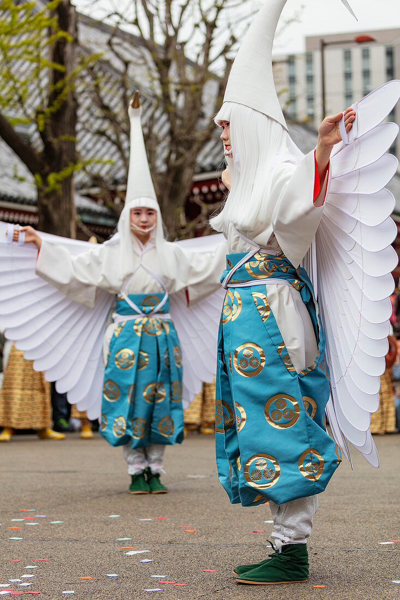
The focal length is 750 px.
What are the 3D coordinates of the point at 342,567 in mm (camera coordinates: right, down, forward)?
(487, 910, 2564)

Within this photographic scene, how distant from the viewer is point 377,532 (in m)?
3.11

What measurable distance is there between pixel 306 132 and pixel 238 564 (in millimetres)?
17762

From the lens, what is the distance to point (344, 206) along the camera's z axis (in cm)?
242

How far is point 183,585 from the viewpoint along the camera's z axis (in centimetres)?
235

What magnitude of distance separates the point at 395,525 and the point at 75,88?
6.92 meters

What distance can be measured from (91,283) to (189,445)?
3.12 metres

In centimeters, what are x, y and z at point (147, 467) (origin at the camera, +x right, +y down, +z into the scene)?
(-31, 98, 439)

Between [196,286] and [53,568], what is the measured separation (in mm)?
2286

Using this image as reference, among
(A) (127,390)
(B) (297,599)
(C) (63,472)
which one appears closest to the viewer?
(B) (297,599)

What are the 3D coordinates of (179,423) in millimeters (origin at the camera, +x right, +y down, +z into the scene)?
(-121, 719, 4395)

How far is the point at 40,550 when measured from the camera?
9.39 feet

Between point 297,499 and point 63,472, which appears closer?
point 297,499

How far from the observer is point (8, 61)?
8289mm

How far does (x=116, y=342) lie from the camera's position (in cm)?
435

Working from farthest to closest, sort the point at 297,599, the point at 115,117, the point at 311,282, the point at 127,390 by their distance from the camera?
the point at 115,117
the point at 127,390
the point at 311,282
the point at 297,599

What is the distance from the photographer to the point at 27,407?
776 centimetres

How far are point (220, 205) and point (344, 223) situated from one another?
0.63 m

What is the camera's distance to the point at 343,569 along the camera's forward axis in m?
2.53

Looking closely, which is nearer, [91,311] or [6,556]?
[6,556]

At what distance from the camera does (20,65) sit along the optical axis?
12797mm

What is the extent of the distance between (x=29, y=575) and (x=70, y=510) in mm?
1266

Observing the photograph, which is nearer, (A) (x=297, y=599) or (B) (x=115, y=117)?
(A) (x=297, y=599)
